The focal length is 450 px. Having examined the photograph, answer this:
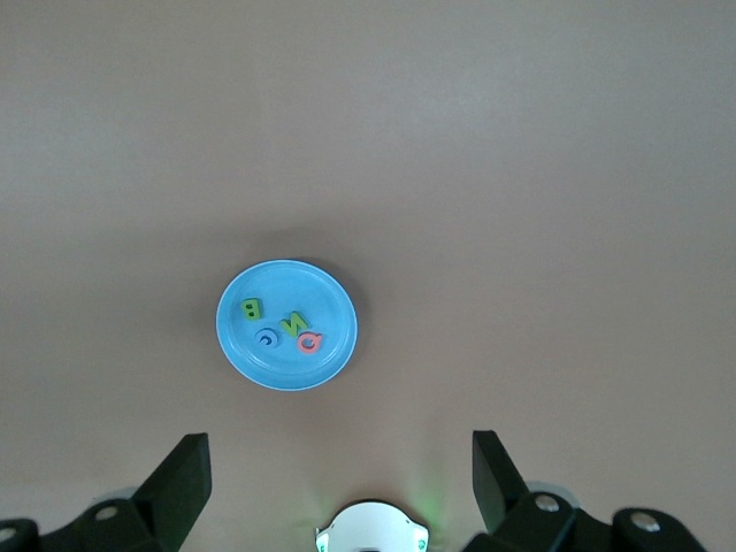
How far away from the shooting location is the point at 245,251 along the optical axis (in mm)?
623

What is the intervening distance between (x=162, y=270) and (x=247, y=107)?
0.258 meters

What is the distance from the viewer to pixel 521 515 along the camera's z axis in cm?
10.0

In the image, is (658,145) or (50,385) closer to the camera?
(658,145)

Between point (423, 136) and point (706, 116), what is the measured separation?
1.189ft

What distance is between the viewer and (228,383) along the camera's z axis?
2.231 feet

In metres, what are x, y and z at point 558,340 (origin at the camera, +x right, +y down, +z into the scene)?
(0.276, 0.093, 0.653)

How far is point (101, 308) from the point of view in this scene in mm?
649

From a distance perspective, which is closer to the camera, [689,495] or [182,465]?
[182,465]

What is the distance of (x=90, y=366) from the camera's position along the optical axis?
2.216 feet

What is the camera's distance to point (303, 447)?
2.329ft

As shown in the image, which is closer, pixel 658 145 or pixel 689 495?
pixel 658 145

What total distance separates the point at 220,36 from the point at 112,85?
0.511 feet

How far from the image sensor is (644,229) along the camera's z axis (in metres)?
0.606

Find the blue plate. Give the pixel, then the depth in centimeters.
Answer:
(275,286), 63.1 centimeters

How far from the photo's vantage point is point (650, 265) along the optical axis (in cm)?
61.9

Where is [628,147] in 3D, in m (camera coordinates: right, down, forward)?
(0.337, -0.170, 0.577)

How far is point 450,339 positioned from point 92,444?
59.9 cm
